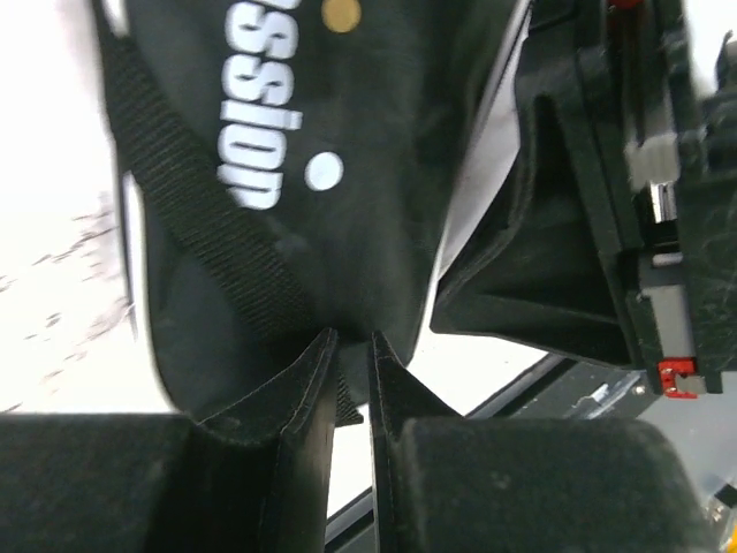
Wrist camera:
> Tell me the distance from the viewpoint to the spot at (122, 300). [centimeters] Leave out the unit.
14.3
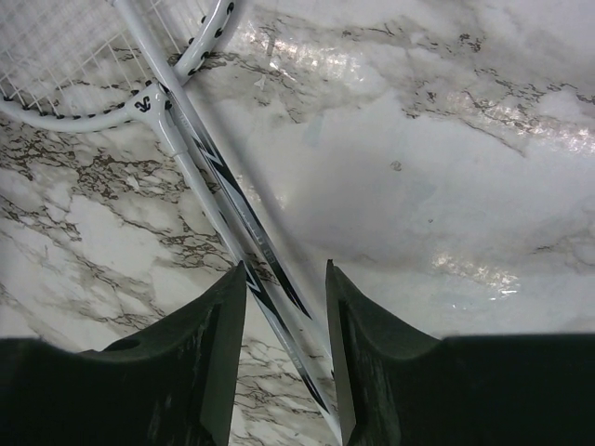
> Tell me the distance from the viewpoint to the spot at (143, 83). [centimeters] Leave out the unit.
16.5
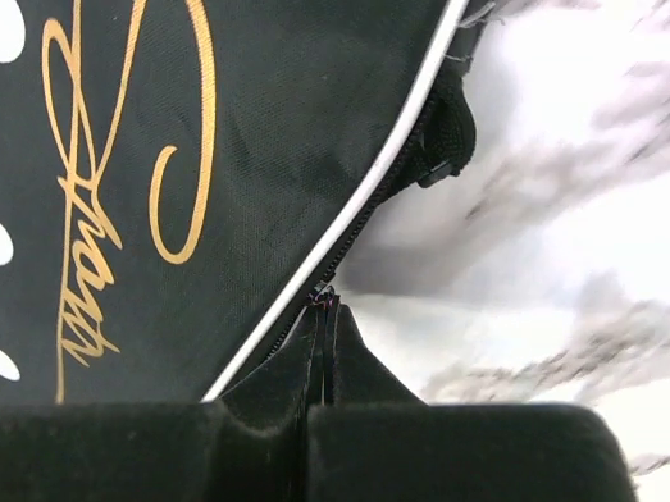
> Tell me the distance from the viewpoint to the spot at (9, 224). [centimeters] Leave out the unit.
19.2
